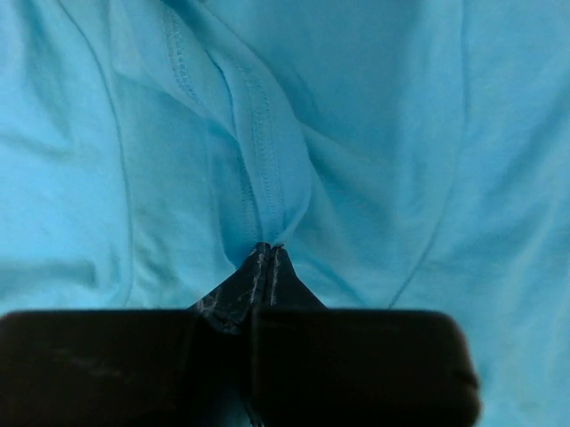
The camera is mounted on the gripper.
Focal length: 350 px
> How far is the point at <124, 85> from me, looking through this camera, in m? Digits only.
0.149
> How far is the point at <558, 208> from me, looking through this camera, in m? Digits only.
0.149
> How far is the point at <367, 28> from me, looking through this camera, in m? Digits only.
0.136
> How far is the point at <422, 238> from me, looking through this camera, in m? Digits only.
0.158
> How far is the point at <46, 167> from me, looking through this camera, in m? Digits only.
0.165
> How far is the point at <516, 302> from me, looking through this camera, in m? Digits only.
0.162
